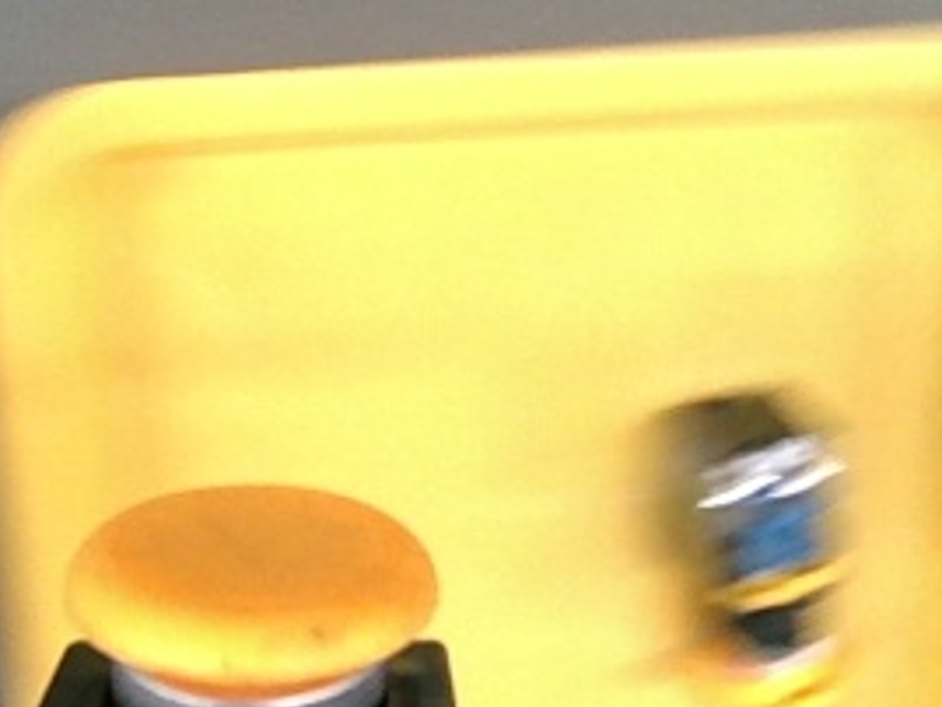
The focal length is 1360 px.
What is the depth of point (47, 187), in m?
0.298
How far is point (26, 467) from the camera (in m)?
0.311
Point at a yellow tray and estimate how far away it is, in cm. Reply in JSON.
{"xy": [432, 292], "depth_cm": 33.7}
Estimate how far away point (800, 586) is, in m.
0.326
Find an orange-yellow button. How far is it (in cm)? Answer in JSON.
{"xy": [253, 589], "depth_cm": 13.8}
